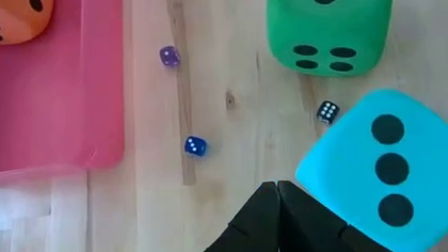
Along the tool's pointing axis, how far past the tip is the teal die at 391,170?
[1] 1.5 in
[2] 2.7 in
[2] 2.7 in
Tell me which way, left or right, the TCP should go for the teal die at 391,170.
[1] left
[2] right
[2] right
